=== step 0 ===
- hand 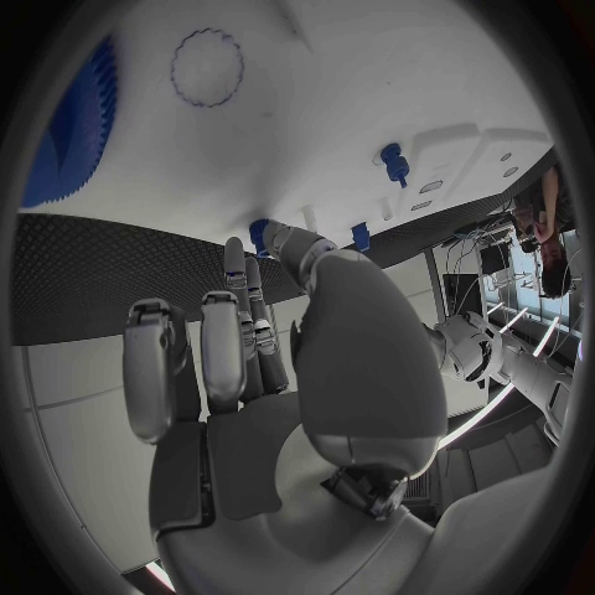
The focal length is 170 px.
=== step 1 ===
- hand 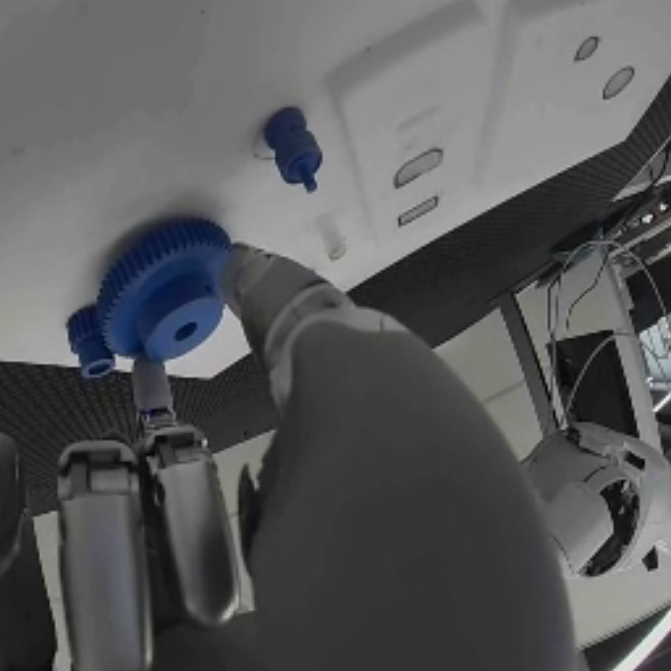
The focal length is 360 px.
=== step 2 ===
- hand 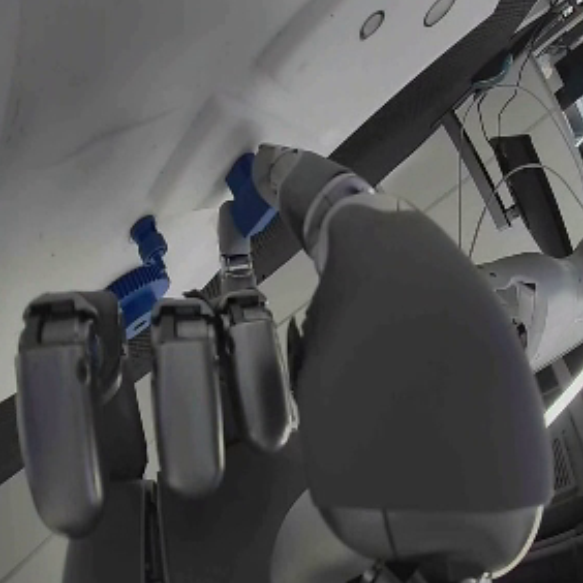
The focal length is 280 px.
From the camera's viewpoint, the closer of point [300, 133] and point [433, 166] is point [300, 133].
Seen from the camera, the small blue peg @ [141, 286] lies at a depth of 15.8 cm.
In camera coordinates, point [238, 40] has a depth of 7.2 cm.
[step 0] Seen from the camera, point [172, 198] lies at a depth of 7.5 cm.
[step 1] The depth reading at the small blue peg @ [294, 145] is 10.9 cm.
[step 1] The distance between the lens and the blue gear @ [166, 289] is 12.3 cm.
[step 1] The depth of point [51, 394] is 17.8 cm.
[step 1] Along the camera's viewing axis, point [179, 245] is 11.8 cm out.
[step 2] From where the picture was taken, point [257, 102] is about 10.5 cm away.
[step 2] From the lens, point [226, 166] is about 13.3 cm away.
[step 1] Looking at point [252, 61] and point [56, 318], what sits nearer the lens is point [252, 61].
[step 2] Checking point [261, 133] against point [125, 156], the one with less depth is point [125, 156].
